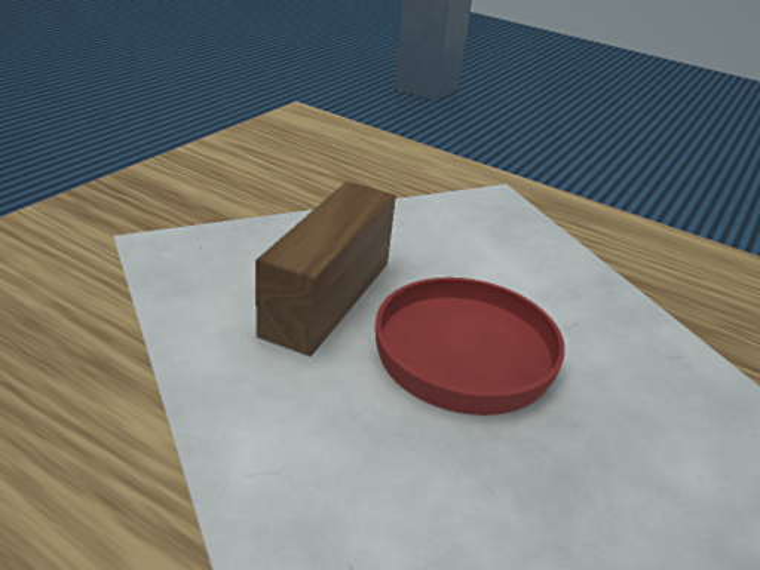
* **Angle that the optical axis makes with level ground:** 34 degrees
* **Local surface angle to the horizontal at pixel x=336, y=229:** 0 degrees
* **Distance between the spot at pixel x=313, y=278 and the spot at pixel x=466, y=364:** 7.7 cm
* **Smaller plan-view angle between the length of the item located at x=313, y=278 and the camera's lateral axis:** 67 degrees
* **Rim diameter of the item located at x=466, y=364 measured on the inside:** 7.8 cm
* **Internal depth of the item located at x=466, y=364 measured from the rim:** 1.0 cm
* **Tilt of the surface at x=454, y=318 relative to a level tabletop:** 0 degrees
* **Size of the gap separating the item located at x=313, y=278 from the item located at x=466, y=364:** 1.6 cm
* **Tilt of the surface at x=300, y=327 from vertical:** 0 degrees
